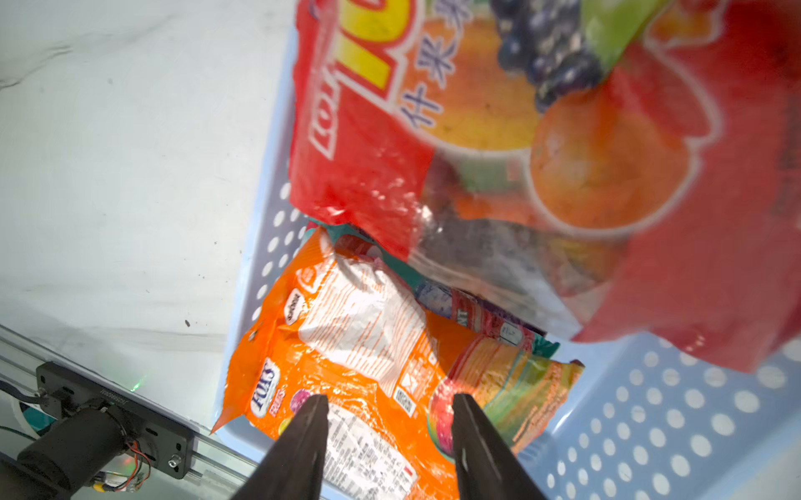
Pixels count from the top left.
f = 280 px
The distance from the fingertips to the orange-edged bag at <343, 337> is 5.1 cm.
